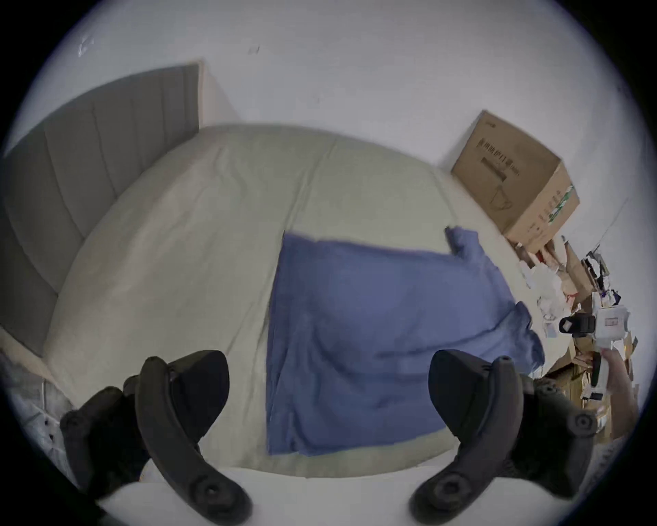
Query: need distance the point at (325, 255) to the point at (341, 265)
Use centimeters.
Result: Roughly 3.4 cm.
Query: How far does the camera sit from the point at (325, 255), in centimeters?
Result: Roughly 34.1 cm.
Query: What's the 3D distance the point at (173, 339) to the point at (188, 126), in centimeters?
Result: Roughly 92.1 cm.
Query: dist the point at (237, 389) to the point at (368, 192), in centimeters?
Result: Roughly 53.0 cm.
Query: What's the z-distance of the point at (237, 389) from the camera, in centimeters?
Result: Roughly 18.9 cm.
Query: How far into the scene is the point at (173, 339), counting from the camera, in centimeters?
Result: Roughly 19.8 cm.
